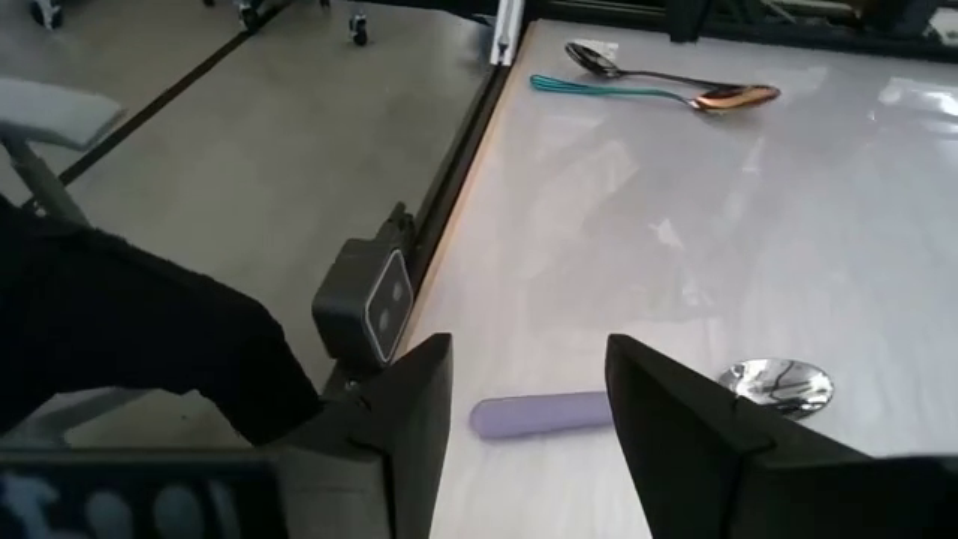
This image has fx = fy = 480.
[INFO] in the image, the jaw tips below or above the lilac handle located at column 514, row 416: above
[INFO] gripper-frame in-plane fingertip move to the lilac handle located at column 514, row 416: 0.2 cm right, 8.2 cm down
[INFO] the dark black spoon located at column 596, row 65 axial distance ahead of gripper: 37.4 cm
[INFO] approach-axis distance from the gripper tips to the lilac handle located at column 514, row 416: 8.6 cm
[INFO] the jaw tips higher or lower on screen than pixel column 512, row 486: higher
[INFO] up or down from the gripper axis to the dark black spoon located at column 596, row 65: up
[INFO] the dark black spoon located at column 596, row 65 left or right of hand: right
